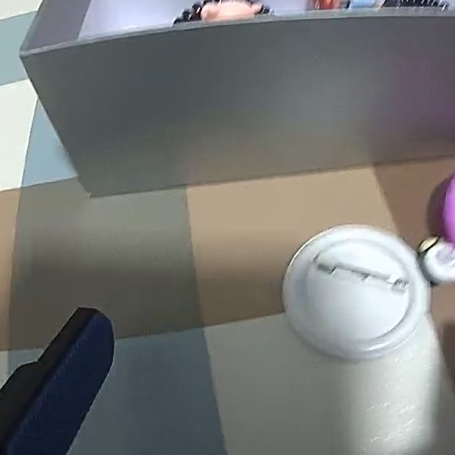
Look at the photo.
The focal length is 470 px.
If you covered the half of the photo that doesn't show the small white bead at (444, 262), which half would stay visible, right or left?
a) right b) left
a
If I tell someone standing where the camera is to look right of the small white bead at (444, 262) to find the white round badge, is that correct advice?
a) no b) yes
a
